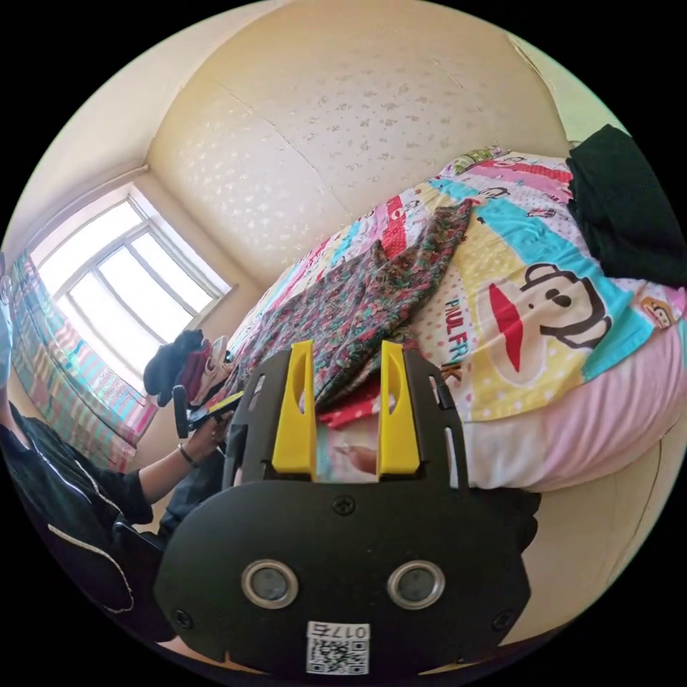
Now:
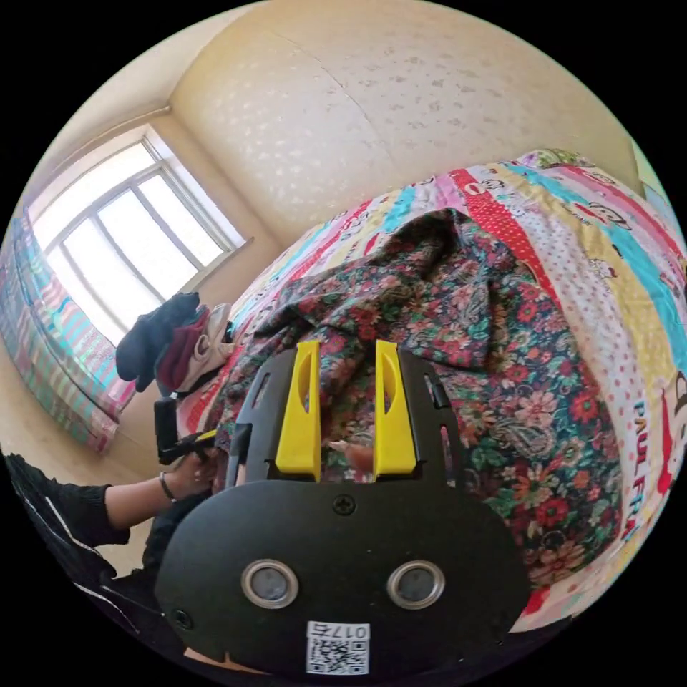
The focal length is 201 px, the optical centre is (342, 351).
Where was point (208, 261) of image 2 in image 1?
[201, 308]
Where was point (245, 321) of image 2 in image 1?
[240, 348]
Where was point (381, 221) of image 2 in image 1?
[330, 257]
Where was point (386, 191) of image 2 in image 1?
[340, 228]
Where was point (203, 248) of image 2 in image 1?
[195, 297]
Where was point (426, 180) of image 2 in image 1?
[368, 213]
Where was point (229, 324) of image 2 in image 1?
[227, 352]
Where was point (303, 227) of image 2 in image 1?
[277, 271]
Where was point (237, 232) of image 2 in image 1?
[222, 280]
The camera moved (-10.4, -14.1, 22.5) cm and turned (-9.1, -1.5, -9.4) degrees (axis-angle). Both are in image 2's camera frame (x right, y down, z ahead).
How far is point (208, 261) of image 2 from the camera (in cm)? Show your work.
Same point in image 1: (201, 308)
Lens distortion: too large to triangulate
Depth by eye ≈ 157.0 cm
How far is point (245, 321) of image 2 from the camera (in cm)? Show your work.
Same point in image 1: (240, 348)
Lens distortion: too large to triangulate
Depth by eye ≈ 76.1 cm
